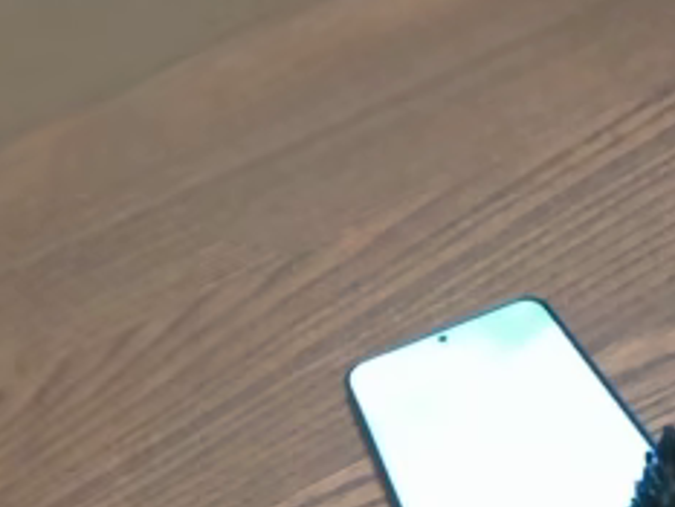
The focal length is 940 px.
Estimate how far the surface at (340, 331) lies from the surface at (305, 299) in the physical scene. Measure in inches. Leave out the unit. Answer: 1.1
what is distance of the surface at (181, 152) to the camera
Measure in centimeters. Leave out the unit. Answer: 52.2
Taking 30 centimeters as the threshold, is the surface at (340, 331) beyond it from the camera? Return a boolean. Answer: True
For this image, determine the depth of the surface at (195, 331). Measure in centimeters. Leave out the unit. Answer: 39.7
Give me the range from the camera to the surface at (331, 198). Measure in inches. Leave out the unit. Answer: 17.6
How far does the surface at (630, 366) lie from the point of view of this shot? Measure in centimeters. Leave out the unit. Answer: 32.6
